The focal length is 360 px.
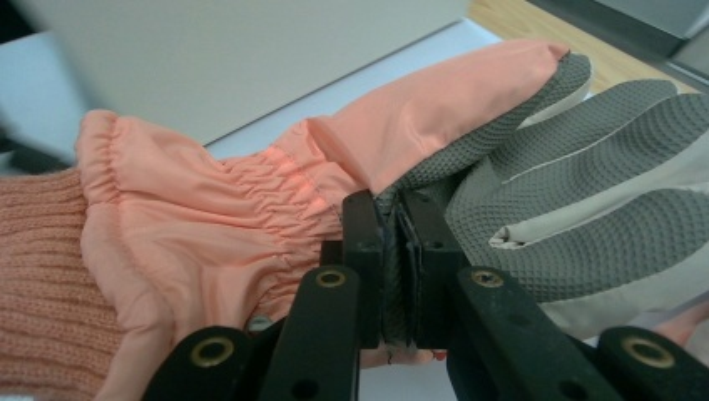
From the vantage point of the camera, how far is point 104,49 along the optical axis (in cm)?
16.6

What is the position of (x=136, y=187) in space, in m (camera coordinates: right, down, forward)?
(-0.085, -0.005, 0.142)

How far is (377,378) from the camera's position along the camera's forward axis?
0.545 ft

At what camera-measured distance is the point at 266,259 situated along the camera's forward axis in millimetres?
132

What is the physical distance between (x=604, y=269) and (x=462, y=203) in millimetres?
43

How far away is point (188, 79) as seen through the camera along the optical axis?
0.658 ft

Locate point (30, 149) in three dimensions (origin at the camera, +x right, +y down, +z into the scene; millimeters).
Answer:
(-176, -28, 197)

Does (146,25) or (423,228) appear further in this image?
(146,25)

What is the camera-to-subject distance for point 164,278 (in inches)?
4.63

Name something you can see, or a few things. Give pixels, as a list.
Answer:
- pink glove (251, 176)

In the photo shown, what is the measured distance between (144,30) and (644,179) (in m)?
0.207

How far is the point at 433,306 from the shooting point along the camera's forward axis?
0.260 feet

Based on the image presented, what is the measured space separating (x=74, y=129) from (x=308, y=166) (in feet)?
0.684

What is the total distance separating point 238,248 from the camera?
13.3 centimetres

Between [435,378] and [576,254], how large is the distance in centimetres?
10.1

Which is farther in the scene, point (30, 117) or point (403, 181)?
point (30, 117)

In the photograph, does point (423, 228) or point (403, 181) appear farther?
point (403, 181)

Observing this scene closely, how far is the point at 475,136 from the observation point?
0.118 metres
